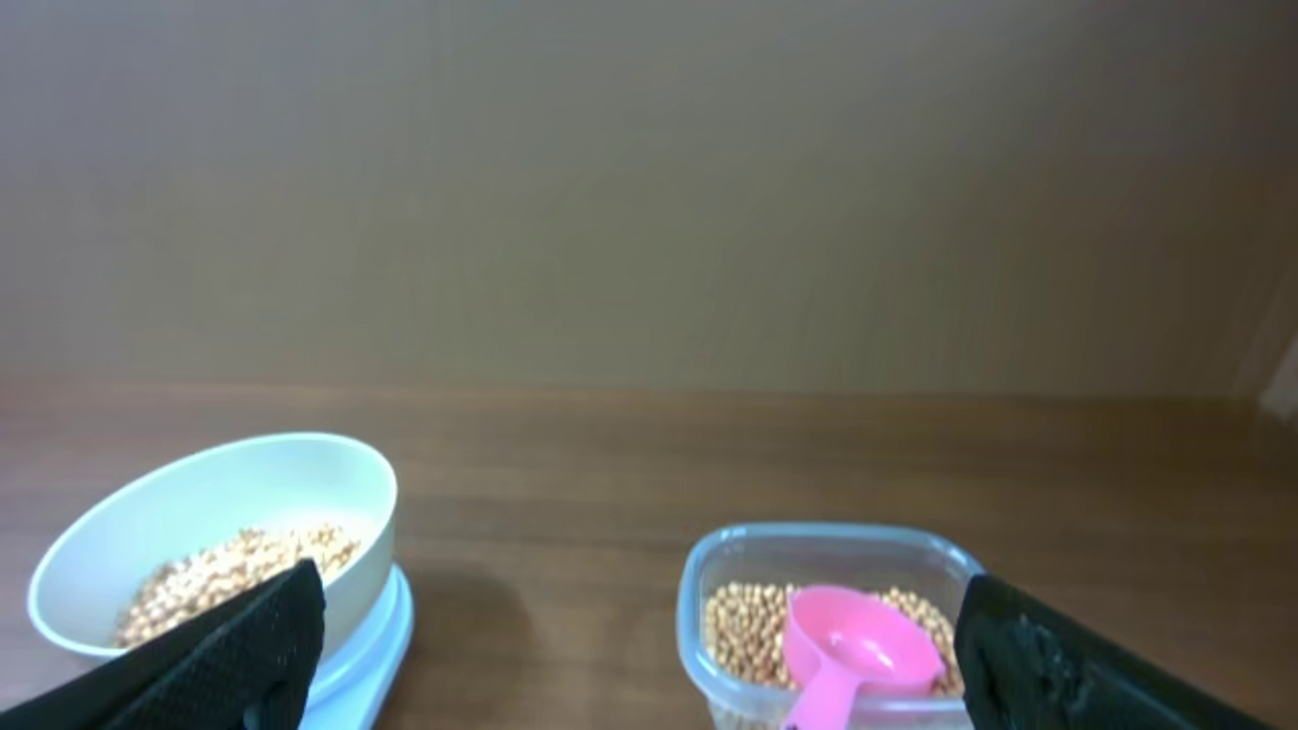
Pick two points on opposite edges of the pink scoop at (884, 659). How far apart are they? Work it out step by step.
Physical size ~ 7.6 cm
Opposite edges: (785, 657), (941, 661)
Size in pixels = sqrt((941 - 785)**2 + (661 - 657)**2) = 156 px
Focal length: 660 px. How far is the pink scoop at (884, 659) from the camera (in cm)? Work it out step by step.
Depth = focal length * physical size / size in pixels = 660 * 7.6 / 156 = 32.2 cm
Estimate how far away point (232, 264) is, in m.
0.64
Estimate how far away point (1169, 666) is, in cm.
37.7
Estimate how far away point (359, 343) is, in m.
0.68
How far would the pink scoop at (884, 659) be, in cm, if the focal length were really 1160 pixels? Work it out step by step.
Depth = focal length * physical size / size in pixels = 1160 * 7.6 / 156 = 56.5 cm
